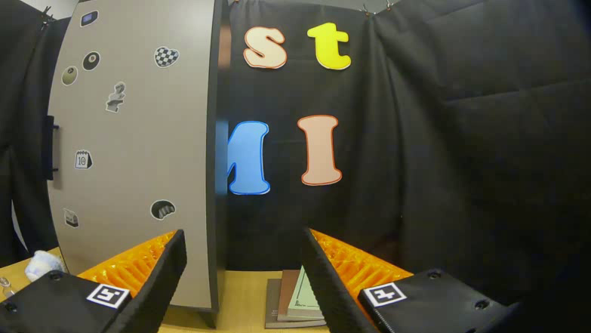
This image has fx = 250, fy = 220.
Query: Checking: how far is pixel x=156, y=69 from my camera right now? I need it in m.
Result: 0.377
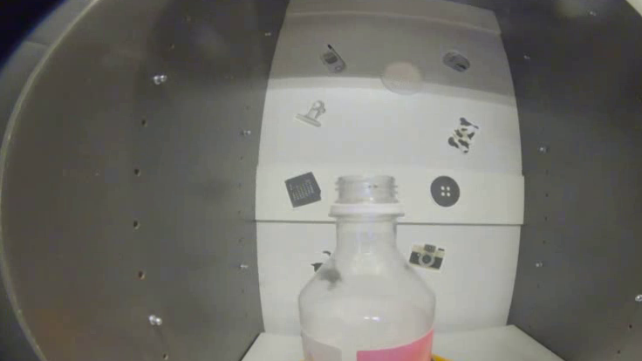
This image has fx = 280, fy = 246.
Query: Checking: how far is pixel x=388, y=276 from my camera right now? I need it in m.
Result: 0.094
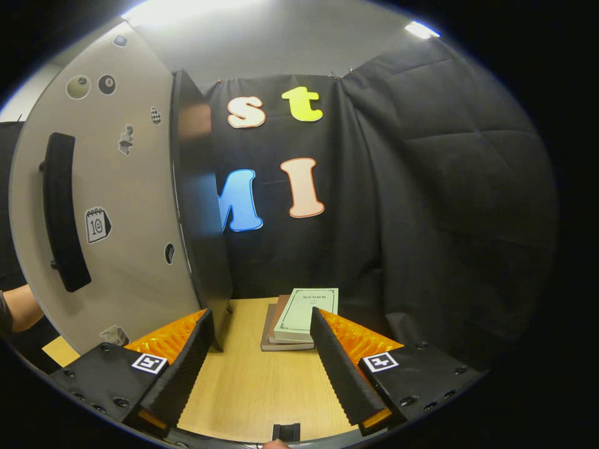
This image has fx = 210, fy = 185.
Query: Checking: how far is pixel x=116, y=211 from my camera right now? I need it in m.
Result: 0.168
